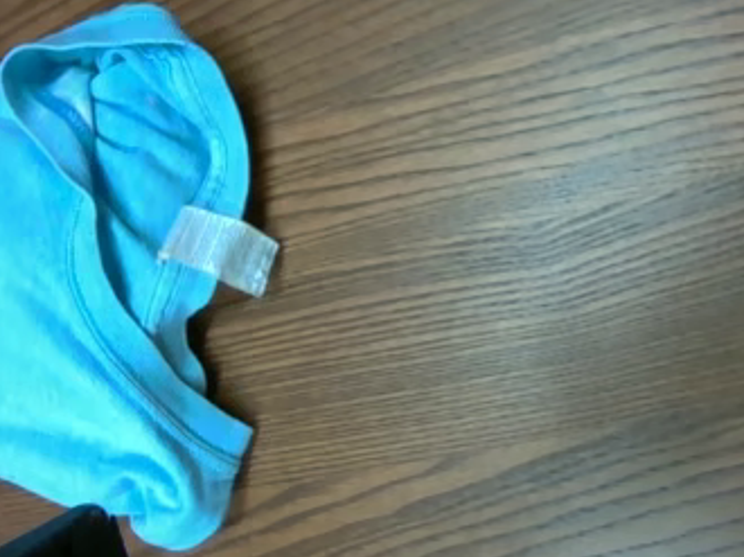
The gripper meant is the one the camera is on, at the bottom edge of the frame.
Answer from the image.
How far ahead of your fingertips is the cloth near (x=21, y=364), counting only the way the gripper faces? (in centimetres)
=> Roughly 18.8 cm
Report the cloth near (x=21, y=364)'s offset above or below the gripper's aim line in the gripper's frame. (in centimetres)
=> 8.7 cm down
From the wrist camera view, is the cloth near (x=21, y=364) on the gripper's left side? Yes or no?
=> Yes
